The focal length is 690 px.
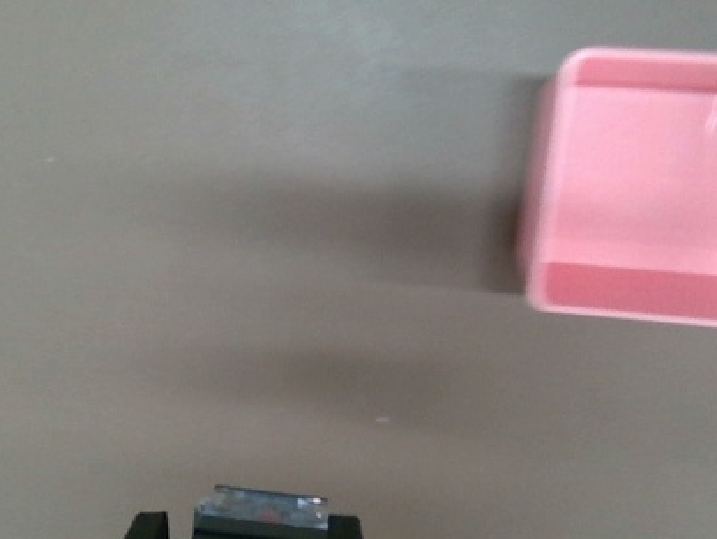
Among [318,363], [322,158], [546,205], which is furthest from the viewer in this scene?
[318,363]

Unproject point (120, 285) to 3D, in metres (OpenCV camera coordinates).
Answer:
(-0.135, 0.009, 0.379)

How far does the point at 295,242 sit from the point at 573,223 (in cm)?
14.5

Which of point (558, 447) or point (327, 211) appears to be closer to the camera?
point (327, 211)

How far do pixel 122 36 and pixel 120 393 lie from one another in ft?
0.656

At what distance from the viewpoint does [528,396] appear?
1.273 ft

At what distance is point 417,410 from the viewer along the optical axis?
391mm

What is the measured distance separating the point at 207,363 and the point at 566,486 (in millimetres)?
219

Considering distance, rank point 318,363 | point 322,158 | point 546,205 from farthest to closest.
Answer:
point 318,363, point 322,158, point 546,205

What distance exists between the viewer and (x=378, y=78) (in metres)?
0.353

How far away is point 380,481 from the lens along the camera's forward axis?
40.1cm

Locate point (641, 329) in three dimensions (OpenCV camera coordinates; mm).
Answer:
(151, 33, 379)

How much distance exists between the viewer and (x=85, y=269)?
37.7 centimetres

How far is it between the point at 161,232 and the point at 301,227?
78 millimetres

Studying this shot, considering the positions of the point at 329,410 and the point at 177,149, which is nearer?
the point at 177,149

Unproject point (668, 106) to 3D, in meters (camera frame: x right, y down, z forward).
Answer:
(0.151, -0.079, 0.354)

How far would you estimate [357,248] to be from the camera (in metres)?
0.372

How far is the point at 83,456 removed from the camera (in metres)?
0.403

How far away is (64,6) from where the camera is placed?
0.348 metres

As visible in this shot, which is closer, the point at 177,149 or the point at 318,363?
the point at 177,149

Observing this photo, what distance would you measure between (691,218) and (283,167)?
0.211 m

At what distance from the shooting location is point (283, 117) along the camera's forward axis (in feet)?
1.175

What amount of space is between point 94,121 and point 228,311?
12.6cm
